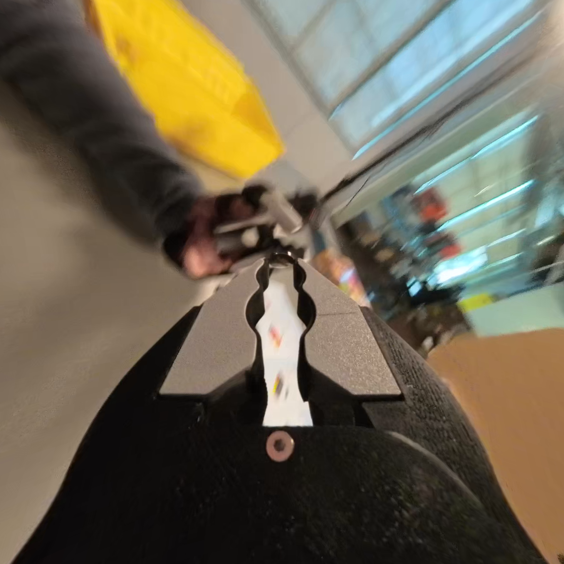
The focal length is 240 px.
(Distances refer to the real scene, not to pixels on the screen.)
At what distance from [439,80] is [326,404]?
3968 mm

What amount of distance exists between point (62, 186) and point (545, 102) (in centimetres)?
397.0

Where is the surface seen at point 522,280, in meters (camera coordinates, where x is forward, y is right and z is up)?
(4.782, 4.859, 0.021)

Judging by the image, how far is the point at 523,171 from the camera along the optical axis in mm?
3946

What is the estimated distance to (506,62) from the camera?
2570mm

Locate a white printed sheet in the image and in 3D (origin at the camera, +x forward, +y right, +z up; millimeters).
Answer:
(282,351), at (350, 1, -102)

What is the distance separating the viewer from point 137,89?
0.293 metres

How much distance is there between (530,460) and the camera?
0.303 m

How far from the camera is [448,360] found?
1.311 ft

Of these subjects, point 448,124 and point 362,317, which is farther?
point 448,124

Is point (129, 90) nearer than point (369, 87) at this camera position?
Yes

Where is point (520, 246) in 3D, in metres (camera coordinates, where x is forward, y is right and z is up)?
(4.945, 4.994, 0.752)

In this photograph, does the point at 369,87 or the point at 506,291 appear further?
the point at 506,291

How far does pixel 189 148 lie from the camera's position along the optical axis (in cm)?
39.1

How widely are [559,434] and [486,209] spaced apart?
5.857 meters

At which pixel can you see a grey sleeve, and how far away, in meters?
(91, 122), 0.239 meters

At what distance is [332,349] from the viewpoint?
0.252 feet

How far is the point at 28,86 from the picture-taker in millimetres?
226

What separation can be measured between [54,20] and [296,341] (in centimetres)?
43.8
